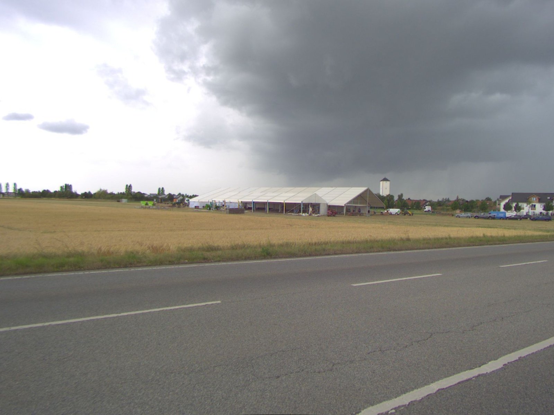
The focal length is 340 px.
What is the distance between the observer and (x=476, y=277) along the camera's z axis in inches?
311

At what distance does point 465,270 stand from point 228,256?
6.57 m

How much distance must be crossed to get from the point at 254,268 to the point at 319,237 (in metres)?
8.90

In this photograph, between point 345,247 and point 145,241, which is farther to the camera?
point 145,241

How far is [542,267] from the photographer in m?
9.40

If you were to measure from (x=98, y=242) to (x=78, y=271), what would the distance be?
18.7 ft

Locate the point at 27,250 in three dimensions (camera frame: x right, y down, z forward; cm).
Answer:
(-803, 132, 1101)

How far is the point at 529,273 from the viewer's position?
8.50m

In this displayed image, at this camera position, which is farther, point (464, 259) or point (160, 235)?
point (160, 235)

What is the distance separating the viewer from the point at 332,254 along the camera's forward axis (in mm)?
11520

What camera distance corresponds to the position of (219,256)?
10265mm

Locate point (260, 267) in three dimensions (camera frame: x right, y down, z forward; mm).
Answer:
(-406, 1478, 8683)

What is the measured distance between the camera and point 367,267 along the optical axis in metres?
8.90

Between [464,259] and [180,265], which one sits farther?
[464,259]

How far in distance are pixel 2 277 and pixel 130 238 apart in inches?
309

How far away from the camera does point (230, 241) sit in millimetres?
14439

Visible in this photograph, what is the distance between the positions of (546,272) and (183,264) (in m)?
9.29

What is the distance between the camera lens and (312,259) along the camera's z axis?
10356mm

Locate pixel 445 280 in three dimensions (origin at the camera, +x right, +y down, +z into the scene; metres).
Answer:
(3.71, 1.55, 7.46)

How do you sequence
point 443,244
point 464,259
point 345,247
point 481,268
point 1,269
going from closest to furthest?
point 1,269, point 481,268, point 464,259, point 345,247, point 443,244

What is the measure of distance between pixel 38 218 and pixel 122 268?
27.5m

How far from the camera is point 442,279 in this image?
7582 millimetres

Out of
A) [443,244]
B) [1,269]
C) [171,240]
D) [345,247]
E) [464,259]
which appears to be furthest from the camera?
[443,244]
